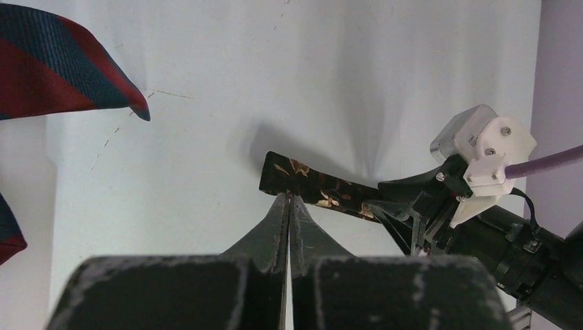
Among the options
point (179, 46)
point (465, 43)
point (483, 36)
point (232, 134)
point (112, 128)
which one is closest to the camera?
point (112, 128)

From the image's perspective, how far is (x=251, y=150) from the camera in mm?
266

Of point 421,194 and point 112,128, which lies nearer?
point 112,128

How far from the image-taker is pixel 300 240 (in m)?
0.087

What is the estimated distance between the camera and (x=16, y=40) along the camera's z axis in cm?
9.6

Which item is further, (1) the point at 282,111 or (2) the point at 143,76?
(1) the point at 282,111

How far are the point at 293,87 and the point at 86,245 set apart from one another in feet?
0.696

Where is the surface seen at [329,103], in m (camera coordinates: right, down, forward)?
(0.038, -0.066, 0.315)

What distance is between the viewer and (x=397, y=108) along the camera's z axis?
1.239ft

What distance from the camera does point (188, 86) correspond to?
23.3cm

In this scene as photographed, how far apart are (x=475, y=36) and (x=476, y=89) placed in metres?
0.086

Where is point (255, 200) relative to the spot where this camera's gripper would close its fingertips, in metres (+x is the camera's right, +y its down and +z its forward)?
(-0.033, 0.014, 0.121)

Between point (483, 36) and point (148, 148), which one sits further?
point (483, 36)

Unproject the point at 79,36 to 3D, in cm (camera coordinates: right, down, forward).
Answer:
(-8.5, -5.1, 11.5)

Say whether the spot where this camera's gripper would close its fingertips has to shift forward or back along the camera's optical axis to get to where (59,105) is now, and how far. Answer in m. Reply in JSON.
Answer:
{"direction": "back", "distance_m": 0.045}

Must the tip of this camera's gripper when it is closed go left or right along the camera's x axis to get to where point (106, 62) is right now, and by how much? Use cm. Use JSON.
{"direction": "left", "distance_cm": 8.3}

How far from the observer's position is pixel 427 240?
0.742 feet

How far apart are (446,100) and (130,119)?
0.420 metres

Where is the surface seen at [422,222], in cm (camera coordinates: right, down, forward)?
(9.9, 4.3, 22.5)

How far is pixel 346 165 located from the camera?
0.333 m

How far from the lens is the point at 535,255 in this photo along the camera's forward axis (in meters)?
0.204

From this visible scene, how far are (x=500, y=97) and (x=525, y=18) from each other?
200 mm

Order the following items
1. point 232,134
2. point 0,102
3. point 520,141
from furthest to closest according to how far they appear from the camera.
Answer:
point 232,134, point 520,141, point 0,102

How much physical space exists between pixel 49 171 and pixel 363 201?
0.909 feet

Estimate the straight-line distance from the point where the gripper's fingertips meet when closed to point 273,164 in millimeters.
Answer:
114

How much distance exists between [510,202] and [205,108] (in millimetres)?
622

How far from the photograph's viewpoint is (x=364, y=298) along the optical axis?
0.031 metres
